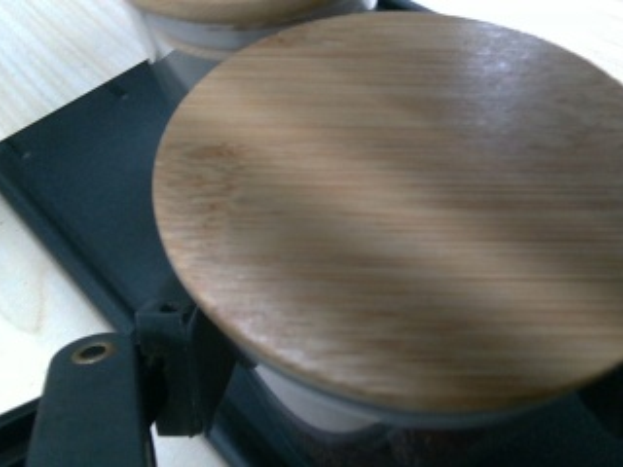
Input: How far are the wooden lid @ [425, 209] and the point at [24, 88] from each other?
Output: 0.248 m
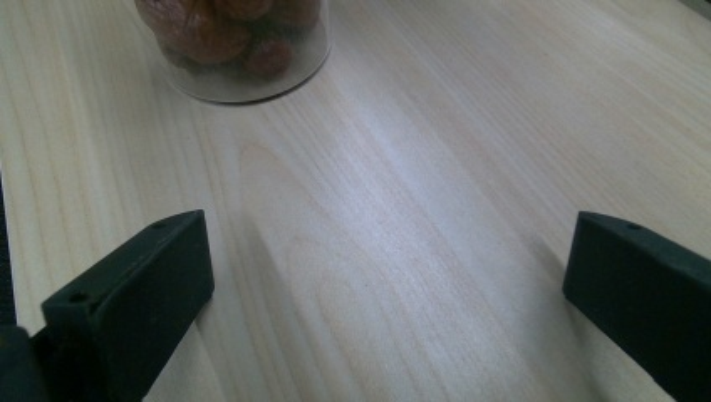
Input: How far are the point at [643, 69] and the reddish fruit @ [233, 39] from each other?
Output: 0.143 m
